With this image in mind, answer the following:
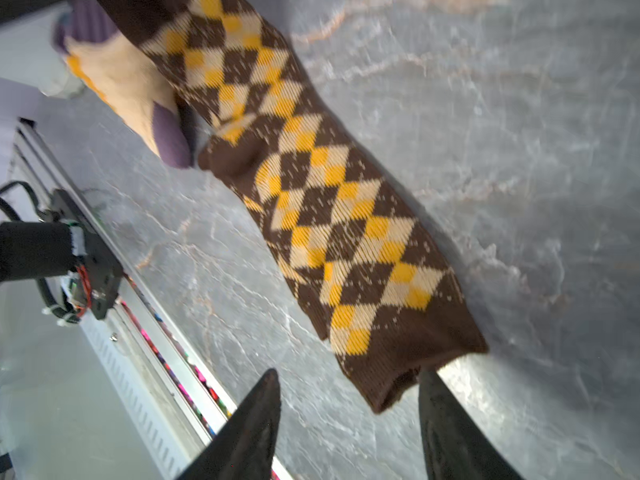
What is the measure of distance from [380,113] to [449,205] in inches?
2.53

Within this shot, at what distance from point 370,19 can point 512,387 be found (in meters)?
0.202

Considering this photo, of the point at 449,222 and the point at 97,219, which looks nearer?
the point at 449,222

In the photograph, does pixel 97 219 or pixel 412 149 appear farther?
pixel 97 219

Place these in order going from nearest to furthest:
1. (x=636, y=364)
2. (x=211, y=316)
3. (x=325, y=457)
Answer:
(x=636, y=364), (x=325, y=457), (x=211, y=316)

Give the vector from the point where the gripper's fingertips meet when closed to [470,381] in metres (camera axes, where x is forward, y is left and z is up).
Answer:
(0.036, -0.066, -0.019)

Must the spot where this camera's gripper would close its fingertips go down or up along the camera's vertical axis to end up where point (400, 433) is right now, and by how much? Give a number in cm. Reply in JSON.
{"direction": "down", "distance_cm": 5.5}

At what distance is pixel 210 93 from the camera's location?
194 mm

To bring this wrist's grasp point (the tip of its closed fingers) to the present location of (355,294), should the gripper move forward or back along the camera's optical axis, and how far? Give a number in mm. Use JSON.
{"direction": "forward", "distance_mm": 58}

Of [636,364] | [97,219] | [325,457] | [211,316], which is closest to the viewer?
[636,364]

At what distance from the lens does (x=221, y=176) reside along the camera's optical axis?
203mm

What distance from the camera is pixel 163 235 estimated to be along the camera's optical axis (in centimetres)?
28.0

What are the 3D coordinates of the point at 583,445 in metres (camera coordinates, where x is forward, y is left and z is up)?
(0.107, -0.115, -0.083)

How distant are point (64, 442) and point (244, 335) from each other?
40.6 cm

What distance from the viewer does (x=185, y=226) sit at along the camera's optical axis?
260mm

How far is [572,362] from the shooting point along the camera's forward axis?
0.356 feet

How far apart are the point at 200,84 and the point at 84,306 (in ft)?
1.020

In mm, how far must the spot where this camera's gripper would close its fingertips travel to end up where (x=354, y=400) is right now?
86

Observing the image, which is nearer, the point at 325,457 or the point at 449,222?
the point at 449,222

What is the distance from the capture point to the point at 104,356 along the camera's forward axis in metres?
0.351

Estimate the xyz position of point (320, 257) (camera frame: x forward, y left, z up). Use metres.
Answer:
(0.167, -0.001, -0.010)

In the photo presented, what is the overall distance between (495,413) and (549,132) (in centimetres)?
12.7

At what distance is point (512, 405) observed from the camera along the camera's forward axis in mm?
122

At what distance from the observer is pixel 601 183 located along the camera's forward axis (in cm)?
10.1

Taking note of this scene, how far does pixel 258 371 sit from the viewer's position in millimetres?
213

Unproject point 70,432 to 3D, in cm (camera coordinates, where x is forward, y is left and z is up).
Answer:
(40.8, 33.4, -24.2)

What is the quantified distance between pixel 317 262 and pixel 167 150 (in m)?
0.161
